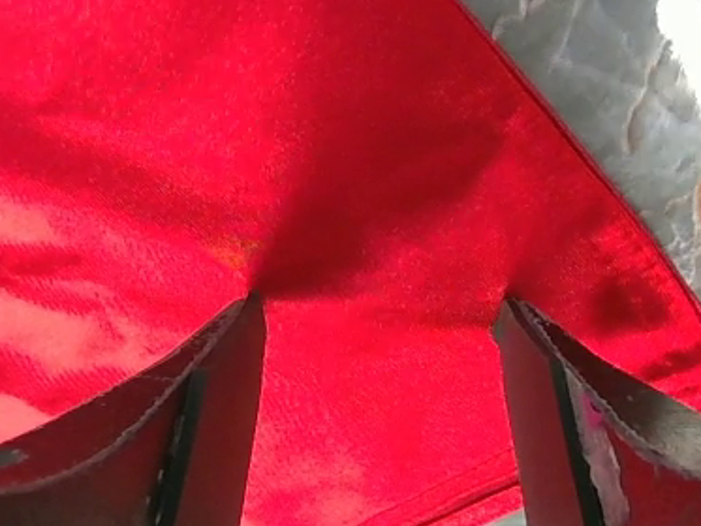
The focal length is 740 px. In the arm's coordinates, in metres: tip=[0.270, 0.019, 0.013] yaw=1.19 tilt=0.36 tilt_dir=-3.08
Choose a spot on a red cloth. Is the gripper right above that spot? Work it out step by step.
Red cloth: at (134, 74)
Spot straight below the gripper: (385, 299)
Offset right in the image ≈ -0.046 m
Offset up in the image ≈ 0.047 m
Image right, in the arm's axes = (cos(yaw), sin(yaw)) = (cos(1.19), sin(1.19)) = (0.372, 0.928)
Image up, in the arm's axes = (-sin(yaw), cos(yaw)) = (-0.928, 0.372)
Move = offset right × image right + offset up × image up = -0.046 × (0.372, 0.928) + 0.047 × (-0.928, 0.372) = (-0.061, -0.025) m
Target = tip + move = (0.270, 0.019) + (-0.061, -0.025) = (0.209, -0.006) m
Distance to move = √((-0.061)² + (-0.025)²) = 0.066 m
Lined up (within 0.02 m)? 0.066 ≥ 0.02, so no
